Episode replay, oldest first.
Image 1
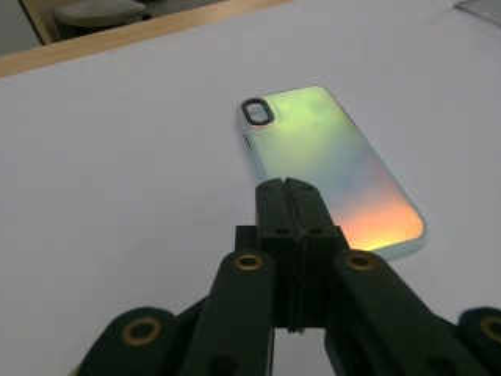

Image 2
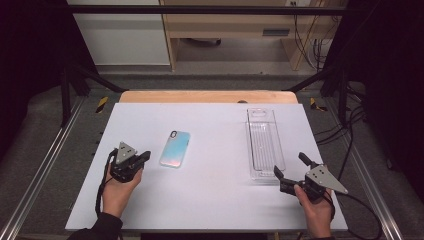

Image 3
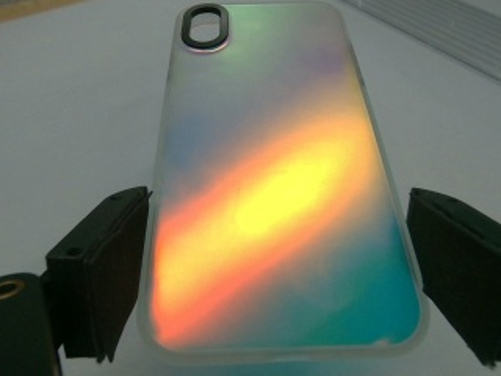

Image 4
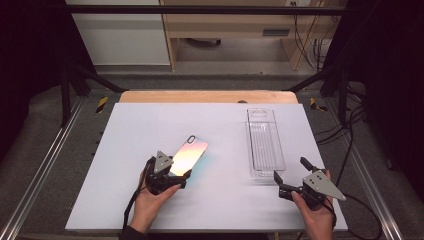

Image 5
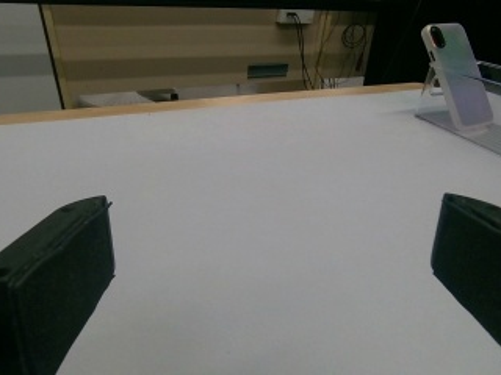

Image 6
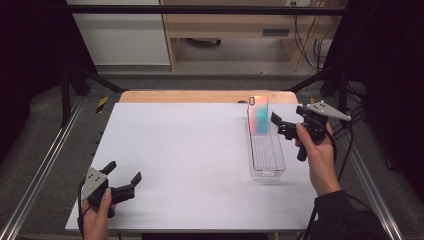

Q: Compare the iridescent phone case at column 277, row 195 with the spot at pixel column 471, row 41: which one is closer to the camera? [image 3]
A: The iridescent phone case at column 277, row 195.
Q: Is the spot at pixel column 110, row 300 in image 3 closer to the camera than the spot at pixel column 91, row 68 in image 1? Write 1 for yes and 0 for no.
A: 1
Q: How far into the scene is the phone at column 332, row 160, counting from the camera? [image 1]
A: 22.7 centimeters.
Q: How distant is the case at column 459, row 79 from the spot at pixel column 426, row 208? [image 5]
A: 24.9 centimeters.
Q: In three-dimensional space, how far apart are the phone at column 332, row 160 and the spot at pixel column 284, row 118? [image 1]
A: 5.4 centimeters.
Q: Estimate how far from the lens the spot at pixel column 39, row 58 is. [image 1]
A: 37.1 centimeters.
